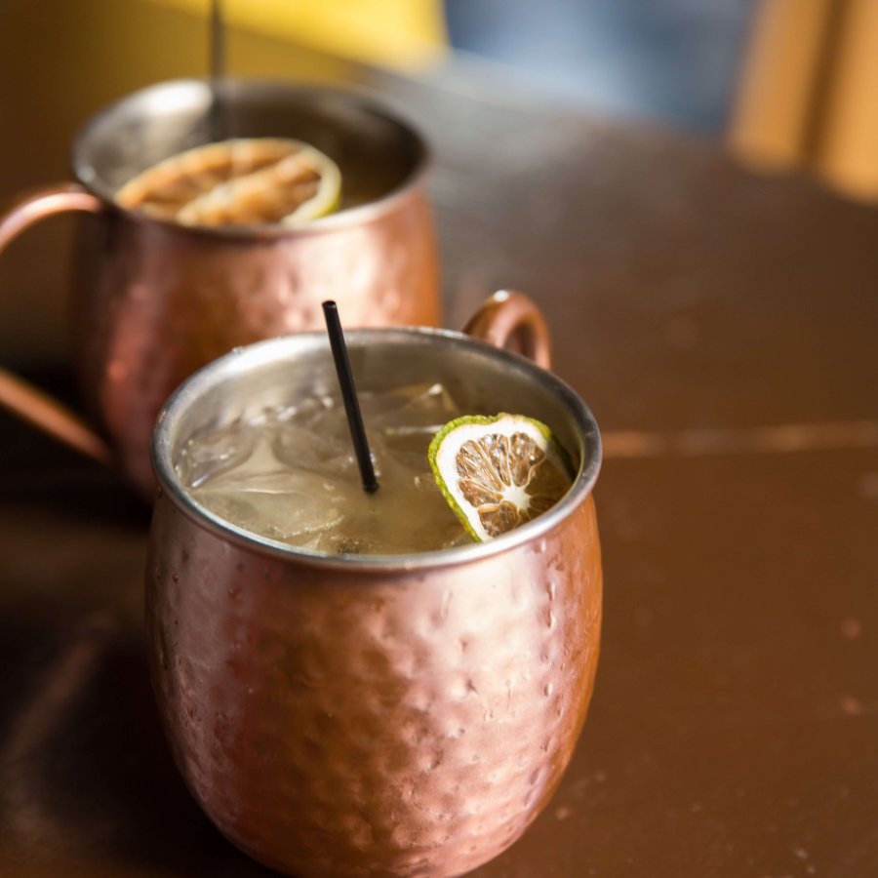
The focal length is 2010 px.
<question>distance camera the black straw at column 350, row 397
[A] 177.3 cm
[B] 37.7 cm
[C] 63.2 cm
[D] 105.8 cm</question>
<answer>[B]</answer>
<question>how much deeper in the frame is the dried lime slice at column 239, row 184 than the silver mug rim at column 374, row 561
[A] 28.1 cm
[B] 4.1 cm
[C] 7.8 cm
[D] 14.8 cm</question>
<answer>[D]</answer>
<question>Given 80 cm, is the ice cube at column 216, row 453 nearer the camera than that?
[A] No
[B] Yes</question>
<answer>[B]</answer>
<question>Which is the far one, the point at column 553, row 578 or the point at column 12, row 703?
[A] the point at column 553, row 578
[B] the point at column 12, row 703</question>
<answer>[B]</answer>
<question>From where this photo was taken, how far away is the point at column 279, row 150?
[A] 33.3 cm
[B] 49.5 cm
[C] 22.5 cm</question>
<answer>[B]</answer>
